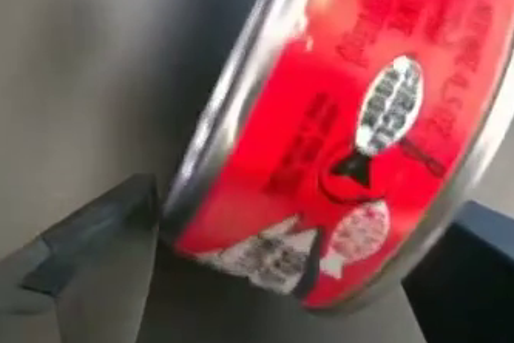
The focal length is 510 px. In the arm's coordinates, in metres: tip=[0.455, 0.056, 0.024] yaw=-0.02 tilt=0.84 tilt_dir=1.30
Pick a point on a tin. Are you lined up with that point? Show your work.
Tin: at (352, 127)
Going straight down, the gripper lands at: (282, 192)
Offset right in the image ≈ -0.006 m (measured parallel to the ground, though from here the point appears right of the landing spot)
Offset up in the image ≈ -0.003 m
Image right, in the arm's axes = (cos(yaw), sin(yaw)) = (cos(-0.02), sin(-0.02)) = (1.000, -0.020)
Image up, in the arm's axes = (-sin(yaw), cos(yaw)) = (0.020, 1.000)
Move = offset right × image right + offset up × image up = -0.006 × (1.000, -0.020) + (-0.003) × (0.020, 1.000) = (-0.006, -0.003) m
New position = tip + move = (0.455, 0.056) + (-0.006, -0.003) = (0.449, 0.053) m
Length of the move = √((-0.006)² + (-0.003)²) = 0.007 m
Lined up (within 0.02 m)? 0.007 < 0.02, so yes
